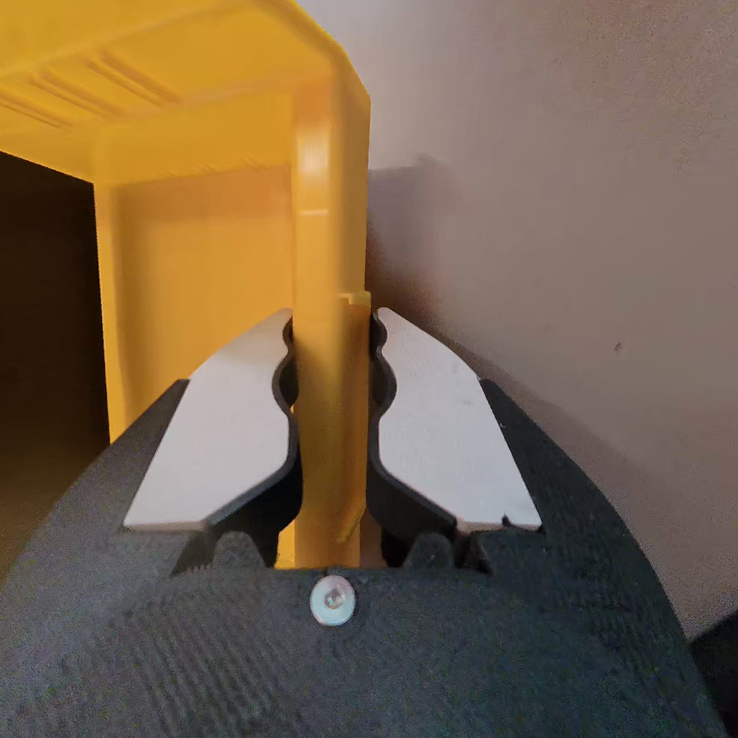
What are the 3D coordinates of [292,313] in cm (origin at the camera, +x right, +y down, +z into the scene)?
(-2.3, -1.7, 11.0)

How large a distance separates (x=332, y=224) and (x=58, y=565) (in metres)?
0.090

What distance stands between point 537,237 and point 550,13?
2.79 inches

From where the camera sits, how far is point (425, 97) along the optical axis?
0.135m

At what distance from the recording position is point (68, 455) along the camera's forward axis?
0.601 feet

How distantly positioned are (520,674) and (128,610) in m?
0.048

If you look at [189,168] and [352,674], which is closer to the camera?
[352,674]

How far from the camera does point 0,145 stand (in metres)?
0.132

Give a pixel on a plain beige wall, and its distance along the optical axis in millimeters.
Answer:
(569, 132), 126 millimeters

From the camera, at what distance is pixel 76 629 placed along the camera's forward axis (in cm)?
4.9

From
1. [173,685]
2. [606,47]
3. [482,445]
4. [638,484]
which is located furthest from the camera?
[638,484]

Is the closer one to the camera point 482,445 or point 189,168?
point 482,445

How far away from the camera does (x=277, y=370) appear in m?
0.095

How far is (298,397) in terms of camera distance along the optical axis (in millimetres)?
115

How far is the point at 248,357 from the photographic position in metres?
0.099

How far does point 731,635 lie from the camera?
13.8 centimetres

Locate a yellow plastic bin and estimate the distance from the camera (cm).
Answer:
(88,49), 8.4 cm

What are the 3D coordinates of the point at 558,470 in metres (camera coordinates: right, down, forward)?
(0.035, 0.018, 0.078)

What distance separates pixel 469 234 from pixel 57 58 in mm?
135
